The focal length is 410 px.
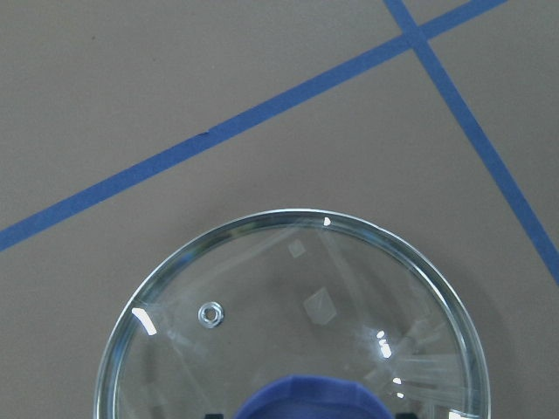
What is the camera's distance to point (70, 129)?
8.82 inches

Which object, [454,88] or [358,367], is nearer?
[358,367]

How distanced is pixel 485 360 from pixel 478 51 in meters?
0.175

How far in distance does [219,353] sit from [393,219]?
116mm

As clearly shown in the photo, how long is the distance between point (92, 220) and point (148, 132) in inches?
2.24

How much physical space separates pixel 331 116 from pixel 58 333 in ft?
0.612

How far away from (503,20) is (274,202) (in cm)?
17.6

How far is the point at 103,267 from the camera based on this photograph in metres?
0.215

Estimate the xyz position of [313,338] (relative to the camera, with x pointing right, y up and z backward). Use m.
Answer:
(0.017, -0.066, -0.209)

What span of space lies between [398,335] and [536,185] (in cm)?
11.6

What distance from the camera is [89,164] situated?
8.73 inches

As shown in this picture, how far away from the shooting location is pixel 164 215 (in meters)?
0.219

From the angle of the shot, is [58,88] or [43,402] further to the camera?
[58,88]

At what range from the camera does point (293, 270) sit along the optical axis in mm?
213

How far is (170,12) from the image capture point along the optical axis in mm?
235

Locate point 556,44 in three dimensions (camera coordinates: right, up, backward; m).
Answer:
(0.166, 0.100, -0.240)

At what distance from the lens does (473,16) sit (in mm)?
241

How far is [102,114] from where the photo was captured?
22.6 cm

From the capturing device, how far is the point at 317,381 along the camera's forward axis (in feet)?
0.550

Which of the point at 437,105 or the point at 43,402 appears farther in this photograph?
the point at 437,105

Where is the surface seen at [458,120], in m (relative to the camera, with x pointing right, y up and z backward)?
(0.102, 0.052, -0.232)
